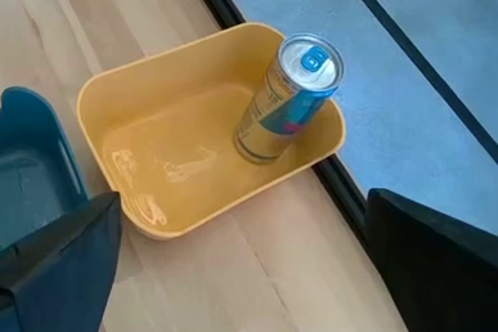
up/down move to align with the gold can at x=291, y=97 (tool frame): down: 21 mm
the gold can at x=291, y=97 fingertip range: 220 mm
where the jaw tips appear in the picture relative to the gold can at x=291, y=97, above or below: below
